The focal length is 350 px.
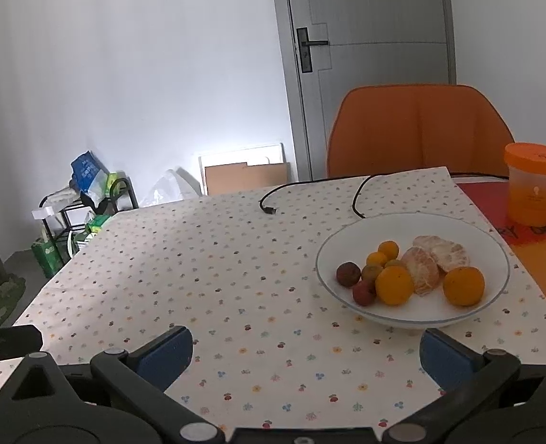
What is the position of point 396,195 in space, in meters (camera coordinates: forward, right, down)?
(0.571, 0.207, -0.047)

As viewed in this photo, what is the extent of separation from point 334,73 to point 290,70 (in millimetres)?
221

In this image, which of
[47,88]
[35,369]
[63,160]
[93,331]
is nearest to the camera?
[35,369]

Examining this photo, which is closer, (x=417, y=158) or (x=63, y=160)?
(x=417, y=158)

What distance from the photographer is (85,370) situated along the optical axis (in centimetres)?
8.0

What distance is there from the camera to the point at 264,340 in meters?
0.331

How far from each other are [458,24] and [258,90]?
3.566ft

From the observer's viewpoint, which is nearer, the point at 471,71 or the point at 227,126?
the point at 471,71

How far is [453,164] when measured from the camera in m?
0.788

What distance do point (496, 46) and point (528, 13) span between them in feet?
0.977

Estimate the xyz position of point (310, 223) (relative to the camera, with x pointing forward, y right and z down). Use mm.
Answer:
(533, 56, 2)

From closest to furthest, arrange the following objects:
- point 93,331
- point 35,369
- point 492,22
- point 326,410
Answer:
1. point 35,369
2. point 326,410
3. point 93,331
4. point 492,22

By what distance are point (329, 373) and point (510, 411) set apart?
0.249m

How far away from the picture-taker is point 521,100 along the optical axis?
1012mm

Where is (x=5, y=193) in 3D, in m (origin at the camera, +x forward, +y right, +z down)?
(2.155, -2.058, -0.255)

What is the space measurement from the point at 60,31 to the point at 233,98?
1225 mm

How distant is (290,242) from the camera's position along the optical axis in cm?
49.4

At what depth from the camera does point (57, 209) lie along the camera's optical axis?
189.7cm

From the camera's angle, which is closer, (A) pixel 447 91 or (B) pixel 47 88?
(A) pixel 447 91

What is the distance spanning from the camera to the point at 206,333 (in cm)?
35.3

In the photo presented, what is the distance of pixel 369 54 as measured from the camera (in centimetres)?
159.3

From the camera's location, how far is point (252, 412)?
25.7 centimetres

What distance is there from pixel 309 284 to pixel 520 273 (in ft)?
0.820
